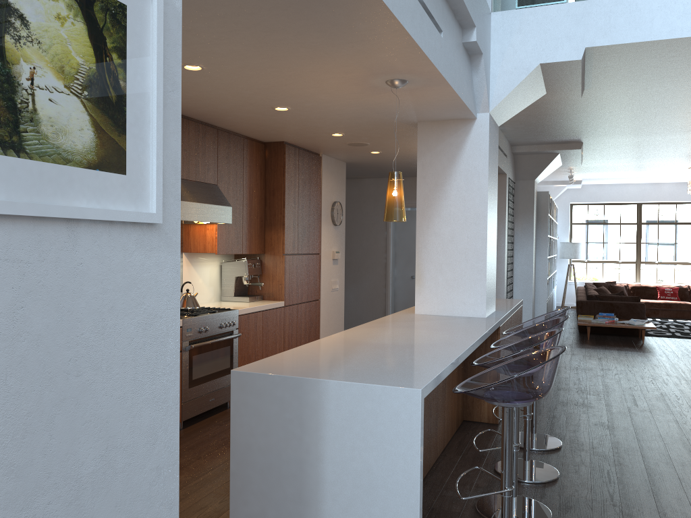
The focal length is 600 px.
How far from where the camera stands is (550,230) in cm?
1142

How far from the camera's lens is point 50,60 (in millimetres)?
970

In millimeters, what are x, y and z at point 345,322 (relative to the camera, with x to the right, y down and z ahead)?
(5, 1022, 9594)

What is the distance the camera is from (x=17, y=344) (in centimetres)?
93

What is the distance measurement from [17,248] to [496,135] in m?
4.86

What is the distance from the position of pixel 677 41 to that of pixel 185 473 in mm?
4620

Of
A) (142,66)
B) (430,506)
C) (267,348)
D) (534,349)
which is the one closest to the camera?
(142,66)

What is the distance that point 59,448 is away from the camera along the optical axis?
1.01m

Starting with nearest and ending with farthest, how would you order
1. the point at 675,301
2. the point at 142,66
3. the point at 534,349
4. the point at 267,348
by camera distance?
the point at 142,66, the point at 534,349, the point at 267,348, the point at 675,301

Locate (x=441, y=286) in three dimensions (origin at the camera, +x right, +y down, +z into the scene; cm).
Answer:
(81, 23, 505)

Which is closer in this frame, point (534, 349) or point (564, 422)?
point (534, 349)

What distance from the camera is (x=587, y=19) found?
15.1 feet

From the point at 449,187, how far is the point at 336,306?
2882mm

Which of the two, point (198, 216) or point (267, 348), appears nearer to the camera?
point (198, 216)

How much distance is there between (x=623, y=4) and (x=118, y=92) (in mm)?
4527

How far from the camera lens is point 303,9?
2.69 meters

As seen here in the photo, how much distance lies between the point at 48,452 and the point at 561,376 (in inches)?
257

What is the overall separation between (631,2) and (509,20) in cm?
89

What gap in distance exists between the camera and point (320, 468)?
260 cm

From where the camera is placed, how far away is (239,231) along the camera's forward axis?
5.74 m

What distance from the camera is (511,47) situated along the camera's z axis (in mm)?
4814

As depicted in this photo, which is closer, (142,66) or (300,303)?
(142,66)

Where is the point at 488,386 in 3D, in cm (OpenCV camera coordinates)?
(59, 52, 244)
